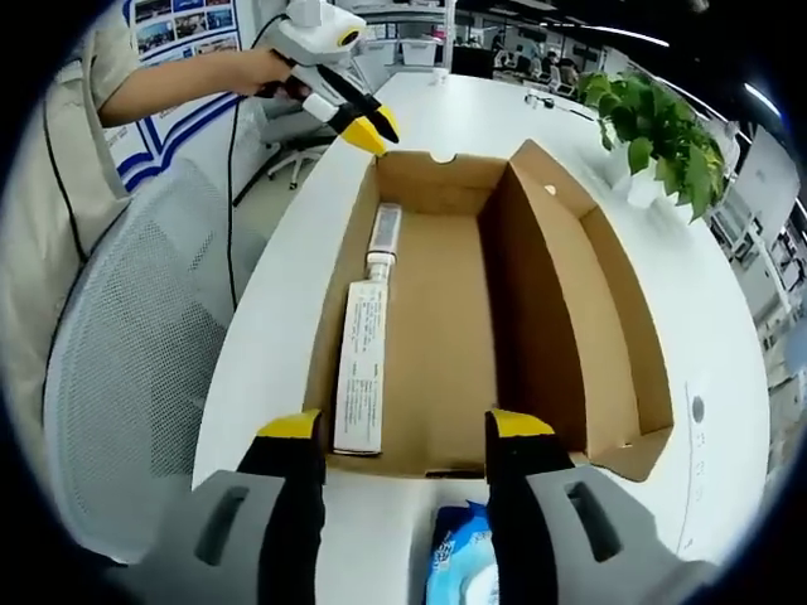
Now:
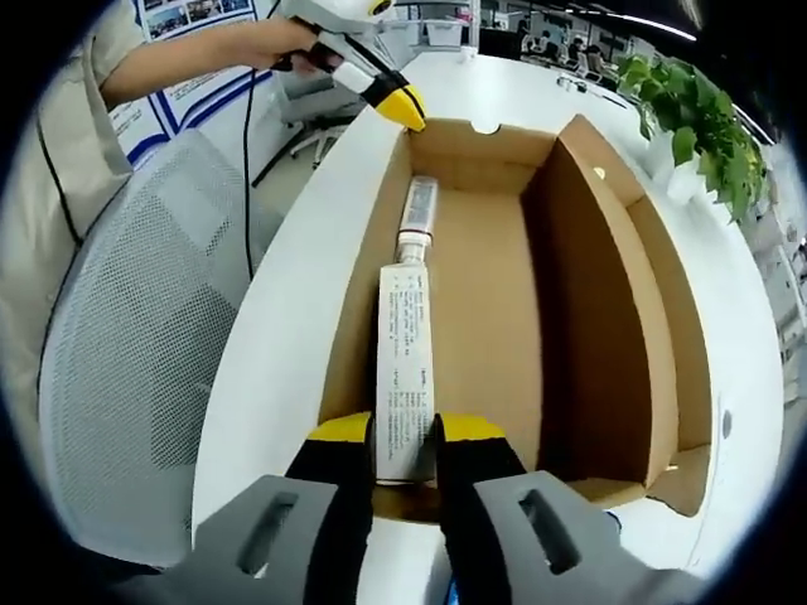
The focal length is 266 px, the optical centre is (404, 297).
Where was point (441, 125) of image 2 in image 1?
[402, 157]
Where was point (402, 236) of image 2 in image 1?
[370, 256]
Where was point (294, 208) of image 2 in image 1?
[275, 232]
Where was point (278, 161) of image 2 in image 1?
[256, 182]
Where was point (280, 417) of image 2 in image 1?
[268, 416]
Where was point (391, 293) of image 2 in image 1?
[356, 304]
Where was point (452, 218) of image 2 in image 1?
[414, 239]
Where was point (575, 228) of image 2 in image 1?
[521, 243]
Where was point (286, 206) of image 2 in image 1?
[269, 230]
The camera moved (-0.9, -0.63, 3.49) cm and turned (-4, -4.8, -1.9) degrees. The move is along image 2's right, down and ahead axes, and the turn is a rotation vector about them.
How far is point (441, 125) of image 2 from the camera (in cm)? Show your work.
Match in image 1: (402, 157)
Lens distortion: too large to triangulate
Depth: about 21.2 cm
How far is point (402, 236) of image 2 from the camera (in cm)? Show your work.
Match in image 1: (370, 256)
Lens distortion: small
With the camera's turn undone = (370, 256) rotated by (4, 4.8, 1.9) degrees = (394, 236)
Parallax in x = 394 - 402 = -8 px, too small to triangulate
Depth: about 21.1 cm
